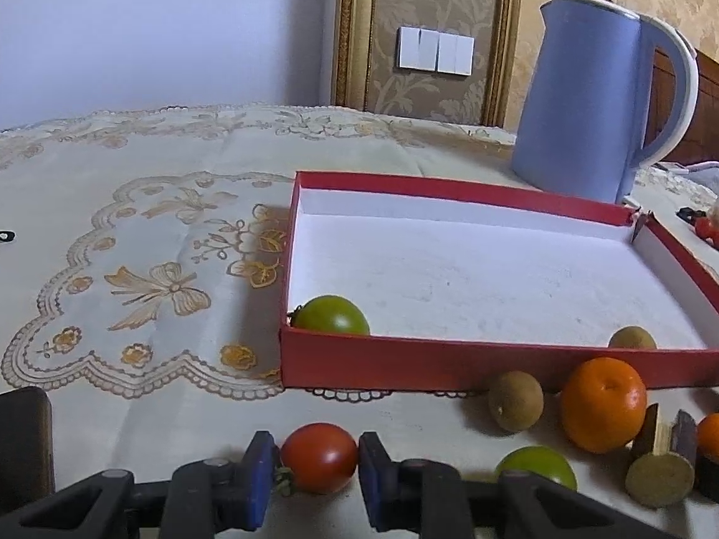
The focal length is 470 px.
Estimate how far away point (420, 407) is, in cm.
20.4
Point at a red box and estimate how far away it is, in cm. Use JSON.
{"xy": [461, 276], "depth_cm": 28.9}
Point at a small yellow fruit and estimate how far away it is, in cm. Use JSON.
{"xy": [516, 394], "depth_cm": 18.5}
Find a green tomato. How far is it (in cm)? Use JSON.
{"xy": [329, 313], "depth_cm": 20.2}
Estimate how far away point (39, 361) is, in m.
0.212
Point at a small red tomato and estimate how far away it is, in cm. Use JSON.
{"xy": [319, 453], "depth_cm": 13.9}
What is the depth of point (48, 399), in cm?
18.4
